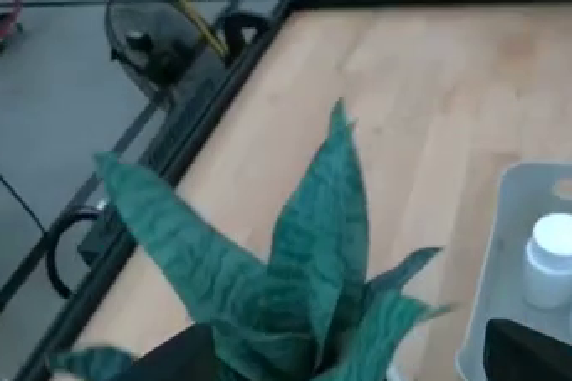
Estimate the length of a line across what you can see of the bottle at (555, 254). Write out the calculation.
True span ≈ 7.1 cm
Opposite edges: (545, 307), (564, 213)
Apparent span = √((564 − 545)² + (307 − 213)²) = 96 px
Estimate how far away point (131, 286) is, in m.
0.510
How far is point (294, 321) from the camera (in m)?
0.274
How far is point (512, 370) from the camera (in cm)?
9.4
